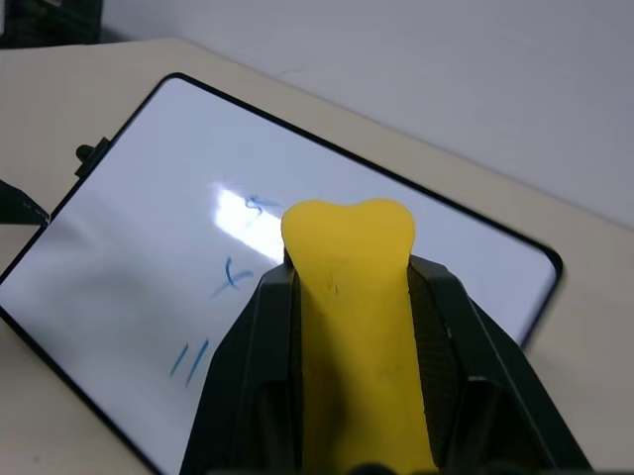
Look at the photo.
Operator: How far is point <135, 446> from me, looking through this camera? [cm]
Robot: about 19.4 centimeters
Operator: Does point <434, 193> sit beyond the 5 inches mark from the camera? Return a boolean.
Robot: true
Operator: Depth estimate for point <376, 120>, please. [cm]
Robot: about 57.4 centimeters
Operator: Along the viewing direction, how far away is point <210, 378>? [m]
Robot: about 0.065 meters
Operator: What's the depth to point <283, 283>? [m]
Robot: about 0.084 meters
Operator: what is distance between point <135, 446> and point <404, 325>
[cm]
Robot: about 17.4 centimeters
